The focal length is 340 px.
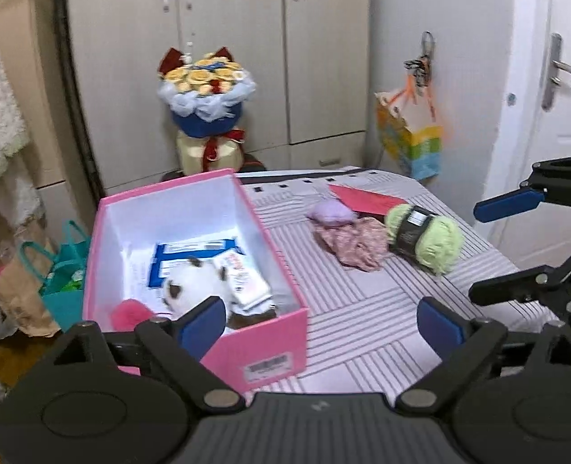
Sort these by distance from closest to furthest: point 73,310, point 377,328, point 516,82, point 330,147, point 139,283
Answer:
point 377,328 < point 139,283 < point 516,82 < point 73,310 < point 330,147

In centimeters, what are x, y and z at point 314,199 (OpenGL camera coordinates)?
(5.4, 6.2, -62.8)

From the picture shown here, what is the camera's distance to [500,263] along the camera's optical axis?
18.22 inches

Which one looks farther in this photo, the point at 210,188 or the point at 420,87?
the point at 420,87

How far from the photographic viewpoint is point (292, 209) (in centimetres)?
60.4

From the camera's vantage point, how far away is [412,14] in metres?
0.876

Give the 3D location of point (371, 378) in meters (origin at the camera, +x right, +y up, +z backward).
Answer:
(0.090, -0.160, -0.333)

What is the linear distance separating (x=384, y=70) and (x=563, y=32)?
2.270ft

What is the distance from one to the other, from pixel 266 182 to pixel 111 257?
0.362 meters

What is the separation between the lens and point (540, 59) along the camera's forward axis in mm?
591

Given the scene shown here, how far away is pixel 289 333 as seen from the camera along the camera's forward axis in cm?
28.4

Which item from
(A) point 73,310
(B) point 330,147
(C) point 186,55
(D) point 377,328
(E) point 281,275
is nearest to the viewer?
(E) point 281,275

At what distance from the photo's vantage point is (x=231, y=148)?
3.103 feet

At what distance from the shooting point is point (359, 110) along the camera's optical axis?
50.03 inches

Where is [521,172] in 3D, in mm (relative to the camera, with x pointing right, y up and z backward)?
(674, 171, -785)

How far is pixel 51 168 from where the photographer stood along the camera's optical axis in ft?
3.362

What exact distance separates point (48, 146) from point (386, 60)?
1292 mm

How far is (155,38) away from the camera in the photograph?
857mm

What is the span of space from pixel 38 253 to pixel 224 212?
2.929 feet

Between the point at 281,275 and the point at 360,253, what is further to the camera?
the point at 360,253

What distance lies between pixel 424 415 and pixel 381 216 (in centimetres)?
48.0

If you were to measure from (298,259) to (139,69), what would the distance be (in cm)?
82.7

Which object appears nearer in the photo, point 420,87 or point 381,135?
point 420,87
